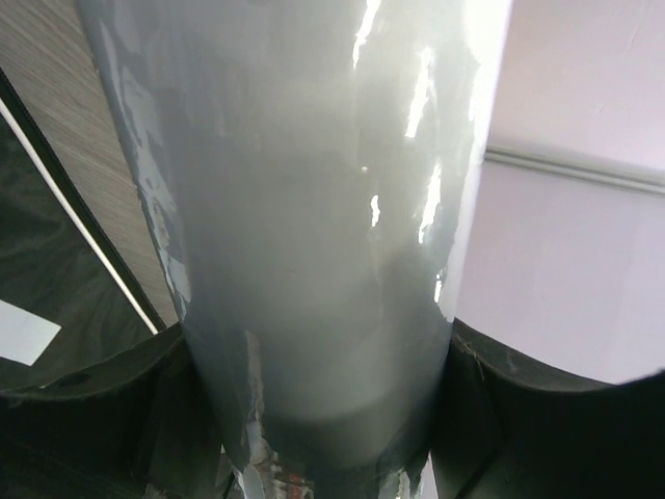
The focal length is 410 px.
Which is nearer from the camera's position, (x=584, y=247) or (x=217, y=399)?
(x=217, y=399)

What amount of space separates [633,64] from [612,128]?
160 mm

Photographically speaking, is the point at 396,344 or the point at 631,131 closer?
the point at 396,344

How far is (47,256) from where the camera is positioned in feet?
0.708

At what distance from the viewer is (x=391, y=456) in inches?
3.61

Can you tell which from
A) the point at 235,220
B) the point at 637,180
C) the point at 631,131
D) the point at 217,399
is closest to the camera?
the point at 235,220

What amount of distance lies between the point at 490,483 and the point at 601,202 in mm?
994

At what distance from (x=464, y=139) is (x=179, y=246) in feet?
0.163

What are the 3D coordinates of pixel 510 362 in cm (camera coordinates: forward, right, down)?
(7.8, 3.4, 2.1)

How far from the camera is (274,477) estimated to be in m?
0.094

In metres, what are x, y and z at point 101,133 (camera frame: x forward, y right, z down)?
(0.243, -0.140, -0.071)

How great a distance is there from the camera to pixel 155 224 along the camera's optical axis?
6.9 centimetres

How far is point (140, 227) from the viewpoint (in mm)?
290

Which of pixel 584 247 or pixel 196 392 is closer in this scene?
pixel 196 392

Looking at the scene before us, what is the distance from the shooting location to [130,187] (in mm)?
273

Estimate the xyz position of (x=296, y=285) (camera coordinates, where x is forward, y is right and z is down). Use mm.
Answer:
(65, -6, 5)

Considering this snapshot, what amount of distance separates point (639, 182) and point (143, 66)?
3.434 ft

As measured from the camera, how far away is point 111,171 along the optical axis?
25.7cm

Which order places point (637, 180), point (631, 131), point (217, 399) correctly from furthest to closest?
point (637, 180), point (631, 131), point (217, 399)

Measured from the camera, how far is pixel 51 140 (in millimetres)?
218

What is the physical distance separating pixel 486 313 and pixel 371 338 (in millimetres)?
881

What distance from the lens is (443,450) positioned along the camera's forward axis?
0.096 m

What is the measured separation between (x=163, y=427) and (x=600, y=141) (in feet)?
3.134
